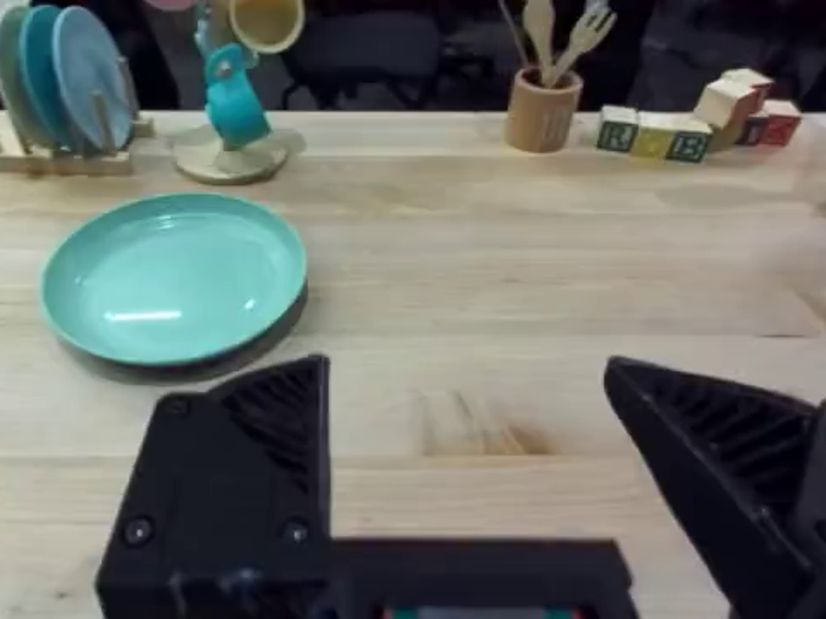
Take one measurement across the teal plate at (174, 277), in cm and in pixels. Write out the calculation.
Actual size ≈ 17.6 cm
Opposite edges: (40, 285), (307, 285)
Size in the image = 307 − 40 = 267 px
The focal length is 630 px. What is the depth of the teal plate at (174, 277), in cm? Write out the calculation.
Depth = focal length × actual size / size in the image = 630 × 17.6 / 267 = 41.5 cm
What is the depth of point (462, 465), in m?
0.345
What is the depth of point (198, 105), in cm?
144.6
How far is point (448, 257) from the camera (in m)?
0.472
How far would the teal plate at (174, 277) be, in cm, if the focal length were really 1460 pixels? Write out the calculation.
Depth = focal length × actual size / size in the image = 1460 × 17.6 / 267 = 96.2 cm
